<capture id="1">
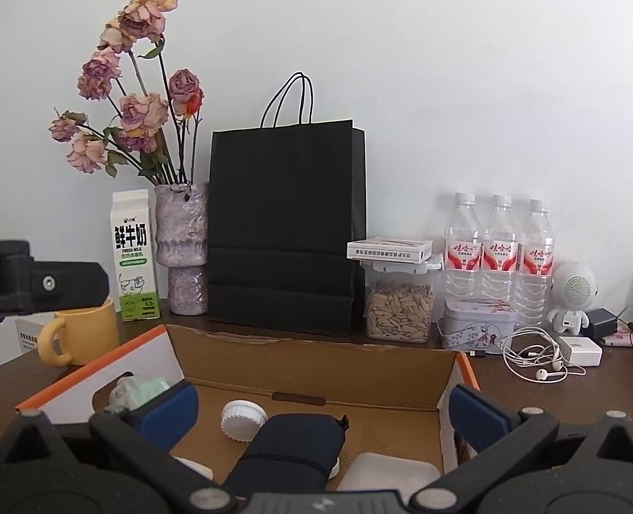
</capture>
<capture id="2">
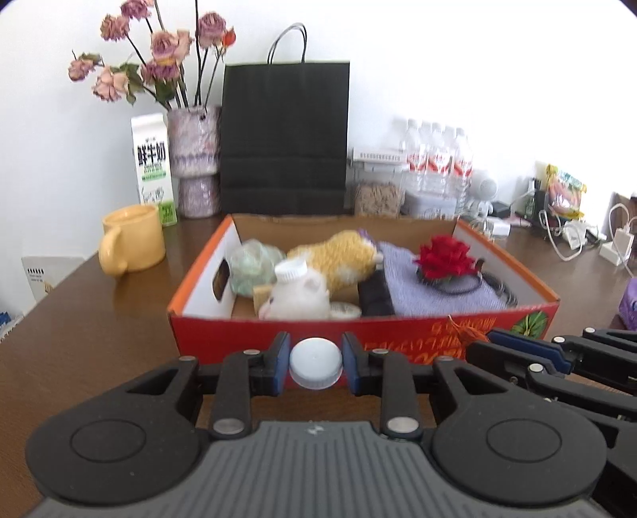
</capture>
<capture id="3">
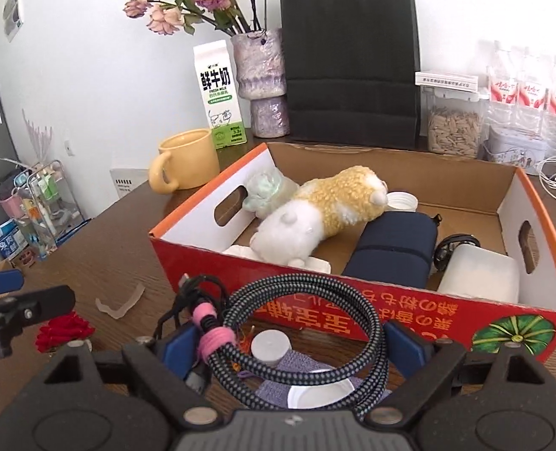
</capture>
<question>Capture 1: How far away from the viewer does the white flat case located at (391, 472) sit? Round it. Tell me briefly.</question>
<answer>Roughly 22 cm.</answer>
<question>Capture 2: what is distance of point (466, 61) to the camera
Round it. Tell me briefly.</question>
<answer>The camera is 54 cm from point (466, 61).</answer>
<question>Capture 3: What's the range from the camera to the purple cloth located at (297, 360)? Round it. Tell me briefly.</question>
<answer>21 cm.</answer>
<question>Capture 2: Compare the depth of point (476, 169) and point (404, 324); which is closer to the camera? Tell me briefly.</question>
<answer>Point (404, 324) is in front.</answer>
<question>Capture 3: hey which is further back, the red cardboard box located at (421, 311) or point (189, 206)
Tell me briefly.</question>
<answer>It's point (189, 206).</answer>
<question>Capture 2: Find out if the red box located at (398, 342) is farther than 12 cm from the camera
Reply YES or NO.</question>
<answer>YES</answer>
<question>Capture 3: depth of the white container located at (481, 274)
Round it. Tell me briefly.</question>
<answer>Estimated at 20 cm.</answer>
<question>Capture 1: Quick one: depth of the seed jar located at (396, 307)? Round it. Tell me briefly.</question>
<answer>About 55 cm.</answer>
